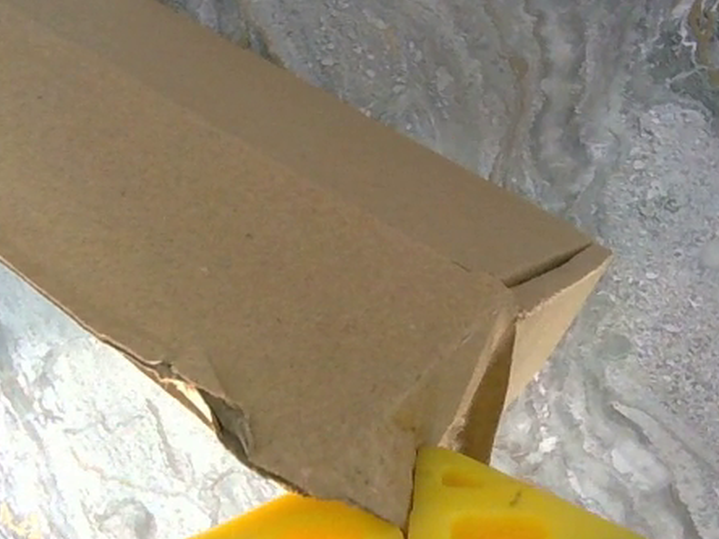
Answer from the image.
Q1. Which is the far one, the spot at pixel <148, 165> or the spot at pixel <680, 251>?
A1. The spot at pixel <680, 251>.

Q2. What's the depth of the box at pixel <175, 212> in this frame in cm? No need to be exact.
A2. 12 centimetres.

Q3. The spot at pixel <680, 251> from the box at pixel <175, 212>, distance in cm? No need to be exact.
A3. 21 centimetres.

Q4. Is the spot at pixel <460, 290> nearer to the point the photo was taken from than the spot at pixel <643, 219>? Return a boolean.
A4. True

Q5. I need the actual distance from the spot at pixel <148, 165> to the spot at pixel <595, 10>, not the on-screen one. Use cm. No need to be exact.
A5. 21 centimetres.

